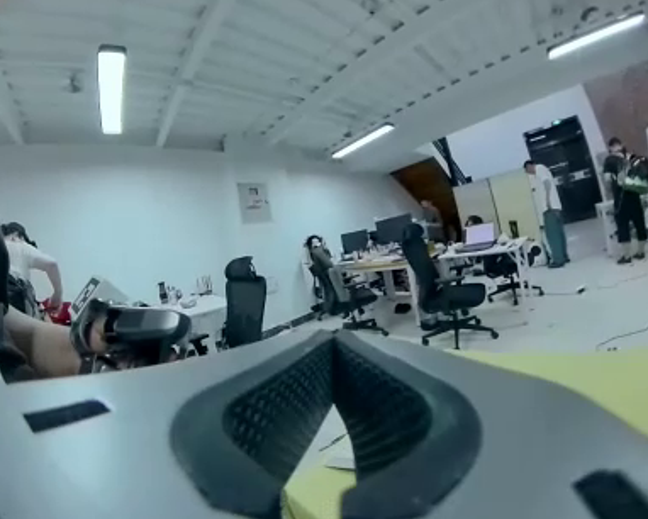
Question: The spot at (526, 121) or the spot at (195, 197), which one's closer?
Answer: the spot at (195, 197)

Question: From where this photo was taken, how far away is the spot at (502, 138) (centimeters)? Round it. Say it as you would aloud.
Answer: six hundred one centimetres

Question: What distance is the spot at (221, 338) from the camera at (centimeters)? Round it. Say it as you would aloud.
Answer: two hundred thirty-nine centimetres

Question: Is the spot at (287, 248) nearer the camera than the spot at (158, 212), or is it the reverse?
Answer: the spot at (158, 212)

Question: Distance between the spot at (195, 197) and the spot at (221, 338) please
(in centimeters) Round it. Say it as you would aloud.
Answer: one hundred eighty-five centimetres

